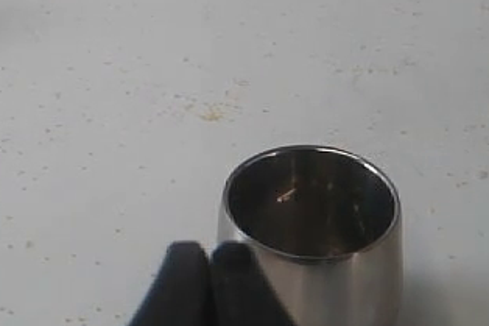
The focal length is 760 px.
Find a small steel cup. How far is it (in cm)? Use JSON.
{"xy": [316, 212], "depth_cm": 32.9}
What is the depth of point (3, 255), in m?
0.374
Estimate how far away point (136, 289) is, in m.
0.350
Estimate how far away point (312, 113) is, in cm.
47.1
